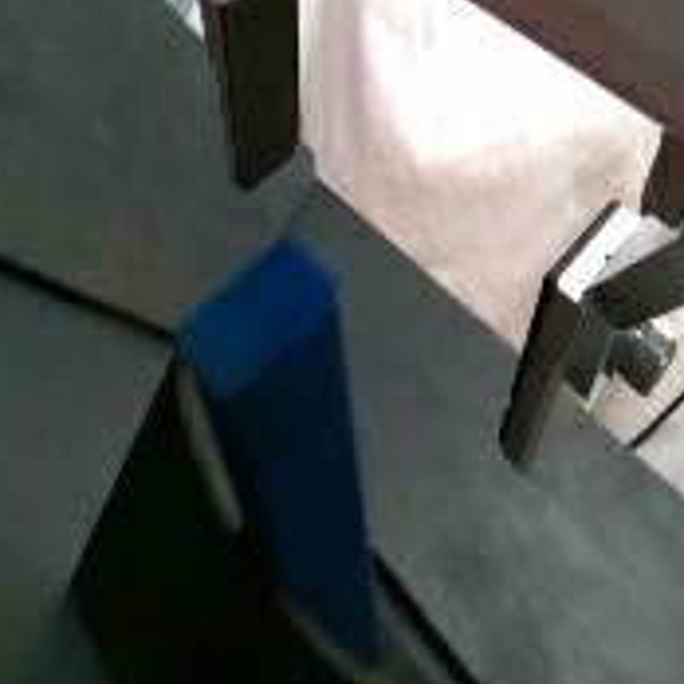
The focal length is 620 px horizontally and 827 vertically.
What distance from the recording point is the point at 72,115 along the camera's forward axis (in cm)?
41.7

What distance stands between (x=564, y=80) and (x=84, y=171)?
465 mm

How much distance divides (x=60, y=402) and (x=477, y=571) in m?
0.26

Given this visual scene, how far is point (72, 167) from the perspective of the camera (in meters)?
0.41

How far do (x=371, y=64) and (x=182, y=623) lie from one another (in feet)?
2.17

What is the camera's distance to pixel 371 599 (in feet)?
0.71

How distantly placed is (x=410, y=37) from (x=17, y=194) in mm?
500

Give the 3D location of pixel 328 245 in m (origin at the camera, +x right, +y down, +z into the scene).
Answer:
(-0.013, -0.068, 0.591)

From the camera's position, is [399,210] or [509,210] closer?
[509,210]

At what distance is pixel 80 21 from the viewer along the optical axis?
43.2cm

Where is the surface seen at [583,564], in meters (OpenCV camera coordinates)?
(0.159, 0.110, 0.396)

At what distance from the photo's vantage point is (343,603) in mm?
201

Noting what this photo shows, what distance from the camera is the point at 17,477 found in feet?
0.76

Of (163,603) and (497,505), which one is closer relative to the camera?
(163,603)

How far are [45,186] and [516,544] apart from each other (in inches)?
13.80

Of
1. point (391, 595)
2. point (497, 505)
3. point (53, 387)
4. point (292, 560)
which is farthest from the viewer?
point (497, 505)

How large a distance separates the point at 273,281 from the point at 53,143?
1.068 ft

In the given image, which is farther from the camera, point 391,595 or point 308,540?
point 391,595

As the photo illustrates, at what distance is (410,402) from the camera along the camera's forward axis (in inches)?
18.77

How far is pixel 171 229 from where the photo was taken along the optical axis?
0.48m

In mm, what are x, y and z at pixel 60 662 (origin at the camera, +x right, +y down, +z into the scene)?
(-85, 73, 181)

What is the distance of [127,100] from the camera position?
0.46m

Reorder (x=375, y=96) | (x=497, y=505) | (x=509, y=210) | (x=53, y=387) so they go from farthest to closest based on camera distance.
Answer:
1. (x=375, y=96)
2. (x=509, y=210)
3. (x=497, y=505)
4. (x=53, y=387)
